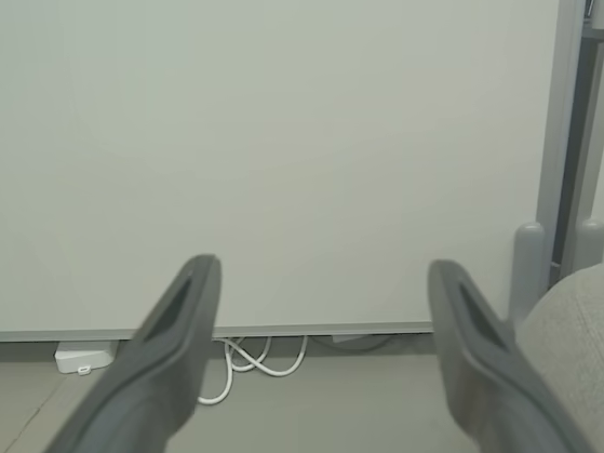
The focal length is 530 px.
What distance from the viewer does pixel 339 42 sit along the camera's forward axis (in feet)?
2.082

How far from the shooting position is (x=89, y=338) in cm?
87.5

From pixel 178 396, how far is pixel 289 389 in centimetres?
75.3

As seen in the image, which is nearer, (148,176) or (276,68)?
(276,68)

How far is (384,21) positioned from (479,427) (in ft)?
1.998

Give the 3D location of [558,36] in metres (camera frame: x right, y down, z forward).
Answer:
(0.299, -0.222, 0.604)

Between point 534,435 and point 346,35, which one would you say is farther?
point 346,35

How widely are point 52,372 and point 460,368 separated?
966 millimetres

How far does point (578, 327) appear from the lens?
372 millimetres

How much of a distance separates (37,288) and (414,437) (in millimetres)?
614

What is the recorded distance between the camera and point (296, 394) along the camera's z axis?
2.617ft

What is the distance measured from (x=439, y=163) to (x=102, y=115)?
445 millimetres

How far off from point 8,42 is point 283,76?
34.8 centimetres

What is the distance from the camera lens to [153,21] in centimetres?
64.7

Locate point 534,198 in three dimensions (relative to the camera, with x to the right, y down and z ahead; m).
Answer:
(0.310, -0.038, 0.690)

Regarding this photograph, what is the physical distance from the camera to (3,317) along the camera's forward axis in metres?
0.876

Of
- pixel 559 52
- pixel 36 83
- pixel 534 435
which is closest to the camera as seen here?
pixel 534 435

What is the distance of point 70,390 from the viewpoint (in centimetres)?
85.7

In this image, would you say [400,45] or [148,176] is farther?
[148,176]

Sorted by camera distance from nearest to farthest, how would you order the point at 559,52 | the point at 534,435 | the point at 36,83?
the point at 534,435 < the point at 559,52 < the point at 36,83

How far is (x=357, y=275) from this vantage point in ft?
2.517

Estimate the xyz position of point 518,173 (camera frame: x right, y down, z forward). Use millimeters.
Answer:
(282, -69, 678)

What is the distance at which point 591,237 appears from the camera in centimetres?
70.0
